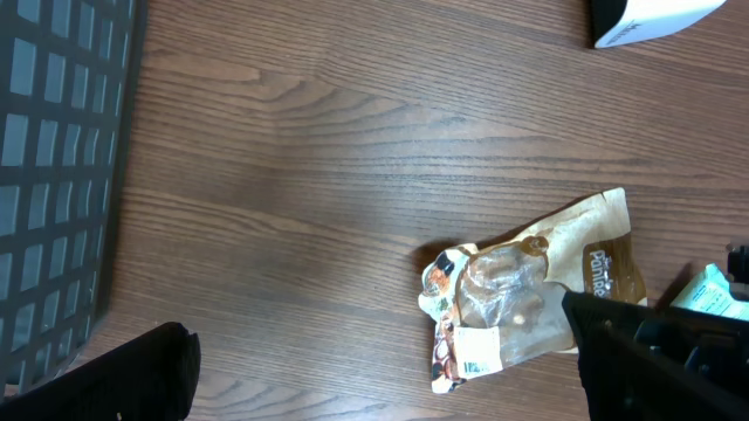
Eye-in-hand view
<question>In a top-to-bottom list of what's in the photo, would the brown snack pouch be placed after the barcode?</question>
<answer>no</answer>
<question>Cutting away the image from the top down, is the brown snack pouch gone before the barcode?</question>
<answer>yes</answer>
<question>Hooking the brown snack pouch and towing it leftward across the picture would take it which way, away from the centre or toward the centre?</question>
<answer>toward the centre</answer>
<question>Turn this picture through a half turn: is the brown snack pouch then on the left or right of it?</question>
<answer>left</answer>
<question>Coming at the barcode from the side opposite the gripper: is that from the right or left in the image?</question>
<answer>right</answer>
